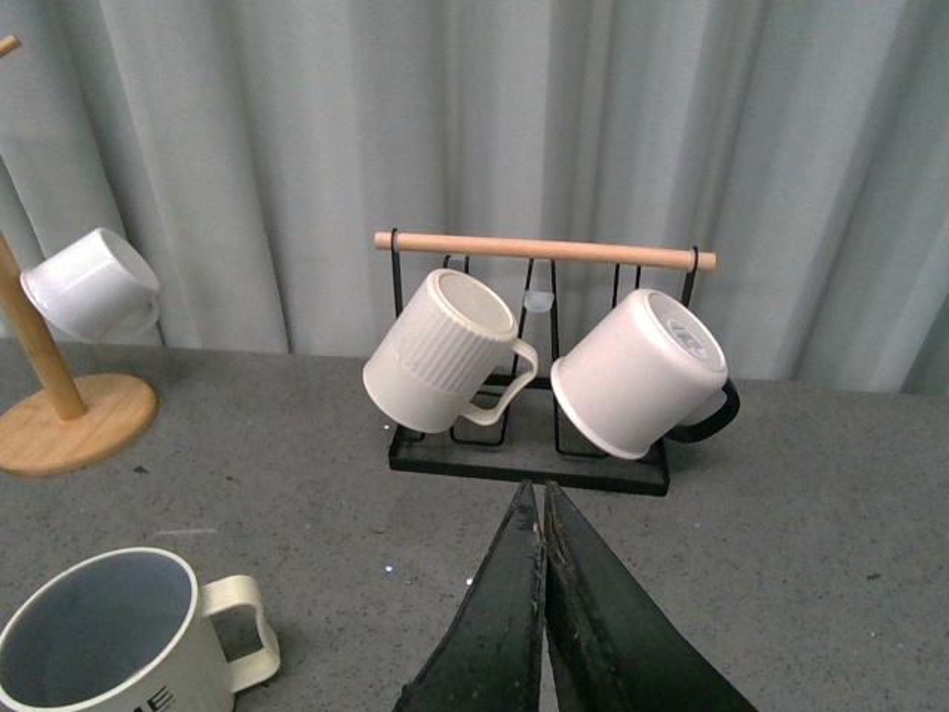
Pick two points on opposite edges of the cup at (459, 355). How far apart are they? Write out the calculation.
Physical size ≈ 11.5 cm
Endpoints: (406, 426), (501, 300)
Apparent size = √((501 − 406)² + (426 − 300)²) = 158 px
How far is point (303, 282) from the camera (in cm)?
60.0
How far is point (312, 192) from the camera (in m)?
0.54
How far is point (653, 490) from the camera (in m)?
0.46
